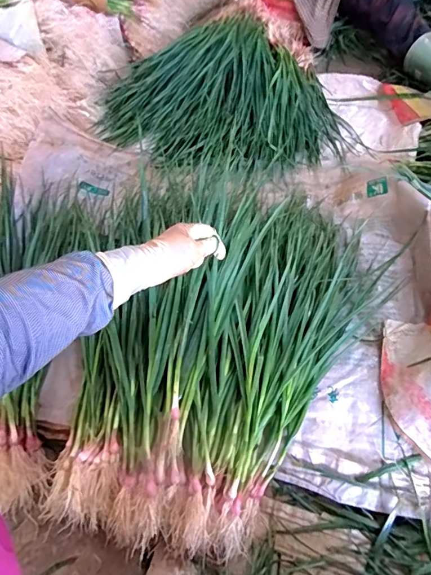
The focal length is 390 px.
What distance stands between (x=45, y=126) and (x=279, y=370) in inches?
31.51

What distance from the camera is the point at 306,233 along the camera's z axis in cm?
79.0

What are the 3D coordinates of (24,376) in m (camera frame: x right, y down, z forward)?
(-0.170, 0.079, 0.356)

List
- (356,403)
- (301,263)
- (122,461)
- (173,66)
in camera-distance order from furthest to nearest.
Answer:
(173,66), (301,263), (356,403), (122,461)

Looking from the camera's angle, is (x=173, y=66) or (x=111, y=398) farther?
(x=173, y=66)

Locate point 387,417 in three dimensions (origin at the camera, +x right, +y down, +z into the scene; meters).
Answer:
(0.277, 0.207, 0.622)

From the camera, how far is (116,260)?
42.2 cm

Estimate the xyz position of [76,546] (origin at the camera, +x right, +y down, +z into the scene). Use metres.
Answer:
(-0.216, 0.402, 0.626)

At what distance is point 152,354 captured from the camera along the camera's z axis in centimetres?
61.4

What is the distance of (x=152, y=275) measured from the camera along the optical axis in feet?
1.502

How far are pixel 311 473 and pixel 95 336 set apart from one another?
16.20 inches

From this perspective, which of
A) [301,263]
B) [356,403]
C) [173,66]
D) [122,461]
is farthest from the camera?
[173,66]

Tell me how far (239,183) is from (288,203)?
162 millimetres

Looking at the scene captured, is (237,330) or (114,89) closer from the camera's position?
(237,330)

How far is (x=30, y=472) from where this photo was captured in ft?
2.107

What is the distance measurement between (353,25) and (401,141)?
2.031ft

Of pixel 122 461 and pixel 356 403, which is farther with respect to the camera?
pixel 356 403

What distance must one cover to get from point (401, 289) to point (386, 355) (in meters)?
0.138

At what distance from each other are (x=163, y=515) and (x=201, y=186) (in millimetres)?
730

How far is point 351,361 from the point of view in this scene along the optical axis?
2.244ft

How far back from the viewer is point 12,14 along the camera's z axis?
947mm

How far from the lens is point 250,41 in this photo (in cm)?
104.6

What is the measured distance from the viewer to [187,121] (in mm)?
1012
